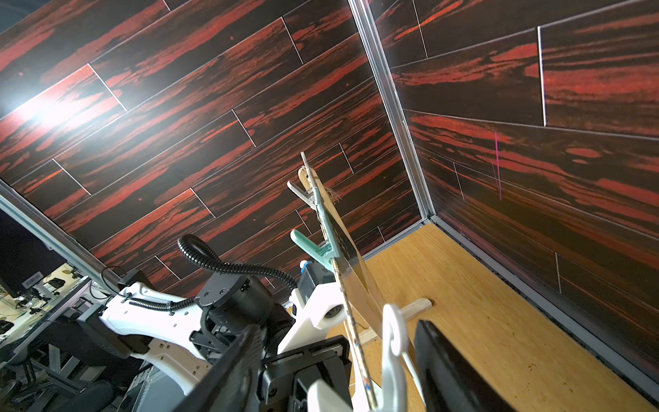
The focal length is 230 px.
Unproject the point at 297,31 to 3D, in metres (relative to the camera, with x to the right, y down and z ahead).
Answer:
(-0.096, -0.432, 0.618)

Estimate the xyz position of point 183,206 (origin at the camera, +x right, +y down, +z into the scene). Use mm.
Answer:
(-471, 5, 723)

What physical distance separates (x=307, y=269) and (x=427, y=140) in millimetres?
550

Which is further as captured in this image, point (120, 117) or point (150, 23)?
point (120, 117)

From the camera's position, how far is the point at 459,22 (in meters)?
0.353

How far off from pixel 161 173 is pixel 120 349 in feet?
1.459

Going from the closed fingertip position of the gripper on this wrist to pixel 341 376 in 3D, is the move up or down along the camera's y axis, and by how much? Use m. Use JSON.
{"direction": "down", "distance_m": 0.096}

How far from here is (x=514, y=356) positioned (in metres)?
0.441

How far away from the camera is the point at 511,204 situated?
0.445 meters

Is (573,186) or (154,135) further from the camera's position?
(154,135)

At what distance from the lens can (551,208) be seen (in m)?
0.363

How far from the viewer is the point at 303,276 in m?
0.231

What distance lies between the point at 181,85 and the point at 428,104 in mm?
635

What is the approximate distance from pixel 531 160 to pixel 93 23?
94.0 cm

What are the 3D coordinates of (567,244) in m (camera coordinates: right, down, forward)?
(0.377, 0.061, 0.371)

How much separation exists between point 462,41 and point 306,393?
1.580ft

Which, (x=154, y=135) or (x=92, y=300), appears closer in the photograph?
(x=154, y=135)

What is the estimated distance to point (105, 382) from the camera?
52.47 inches

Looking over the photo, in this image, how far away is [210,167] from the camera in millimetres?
697

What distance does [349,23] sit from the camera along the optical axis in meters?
0.635

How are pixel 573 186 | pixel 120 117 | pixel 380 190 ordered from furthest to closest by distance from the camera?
pixel 380 190, pixel 120 117, pixel 573 186

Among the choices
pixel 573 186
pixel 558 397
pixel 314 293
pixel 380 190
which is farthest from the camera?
pixel 380 190

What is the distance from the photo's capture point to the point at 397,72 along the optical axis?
62.7cm

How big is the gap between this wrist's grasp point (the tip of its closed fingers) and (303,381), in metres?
0.138

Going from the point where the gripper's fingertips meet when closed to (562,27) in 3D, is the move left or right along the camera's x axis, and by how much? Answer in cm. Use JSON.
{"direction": "right", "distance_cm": 23.6}

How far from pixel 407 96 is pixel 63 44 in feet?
2.765

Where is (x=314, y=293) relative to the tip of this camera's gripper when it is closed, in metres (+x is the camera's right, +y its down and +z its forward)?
(-0.018, 0.024, 0.111)
